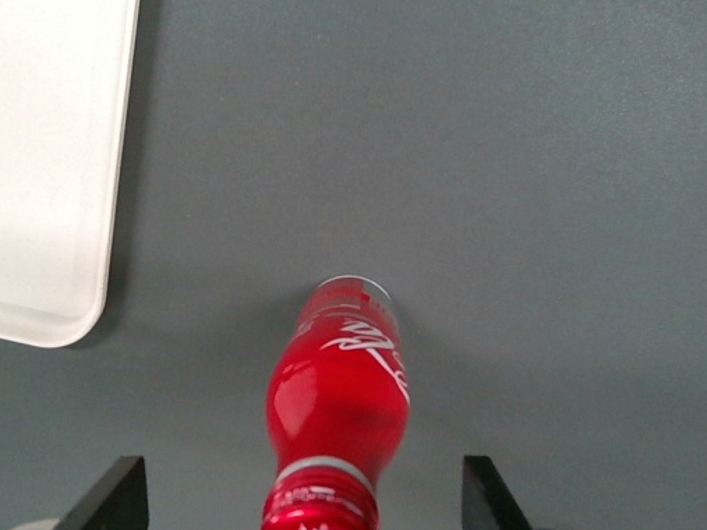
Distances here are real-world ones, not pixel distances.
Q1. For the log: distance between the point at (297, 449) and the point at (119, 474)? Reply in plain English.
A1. Roughly 4.7 centimetres.

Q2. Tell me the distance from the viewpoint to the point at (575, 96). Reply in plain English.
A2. It's 27.9 centimetres away.

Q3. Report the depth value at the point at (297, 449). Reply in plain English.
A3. I'd say 14.8 centimetres.

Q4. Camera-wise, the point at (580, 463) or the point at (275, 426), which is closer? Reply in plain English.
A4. The point at (275, 426) is closer to the camera.

